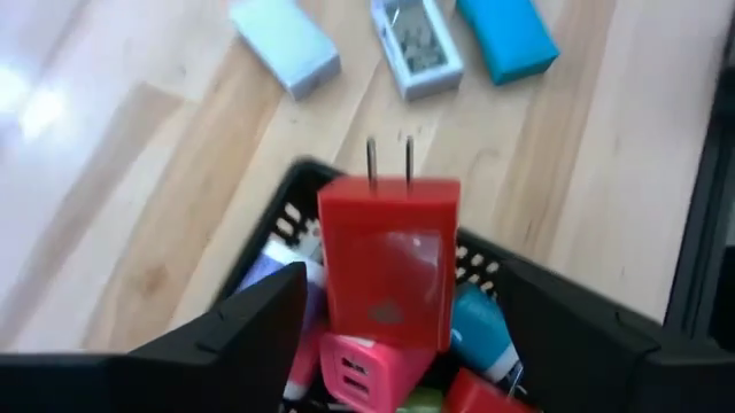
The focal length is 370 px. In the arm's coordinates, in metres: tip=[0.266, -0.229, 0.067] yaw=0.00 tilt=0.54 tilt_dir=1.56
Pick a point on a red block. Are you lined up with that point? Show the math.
Red block: pixel (381, 311)
Spot straight below the gripper: (390, 278)
Gap right in the image ≈ -0.007 m
Gap up in the image ≈ -0.011 m
Image right, in the arm's axes = (cos(yaw), sin(yaw)) = (cos(0.00), sin(0.00)) = (1.000, 0.000)
Image up, in the arm's axes = (-sin(yaw), cos(yaw)) = (0.000, 1.000)
Move = gap right × image right + gap up × image up = -0.007 × (1.000, 0.000) + (-0.011) × (0.000, 1.000) = (-0.007, -0.011) m
Target = tip + move = (0.266, -0.229) + (-0.007, -0.011) = (0.259, -0.240) m
Length of the move = √((-0.007)² + (-0.011)²) = 0.013 m
Lined up (within 0.02 m)? 0.013 < 0.02, so yes
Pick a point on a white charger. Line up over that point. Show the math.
White charger: pixel (425, 61)
Spot straight below the gripper: (390, 278)
Gap right in the image ≈ 0.020 m
Gap up in the image ≈ 0.118 m
Image right, in the arm's axes = (cos(yaw), sin(yaw)) = (cos(0.00), sin(0.00)) = (1.000, 0.000)
Image up, in the arm's axes = (-sin(yaw), cos(yaw)) = (0.000, 1.000)
Move = gap right × image right + gap up × image up = 0.020 × (1.000, 0.000) + 0.118 × (0.000, 1.000) = (0.020, 0.118) m
Target = tip + move = (0.266, -0.229) + (0.020, 0.118) = (0.286, -0.111) m
Length of the move = √(0.020² + 0.118²) = 0.120 m
Lined up before the move (within 0.02 m)? 0.120 ≥ 0.02, so no
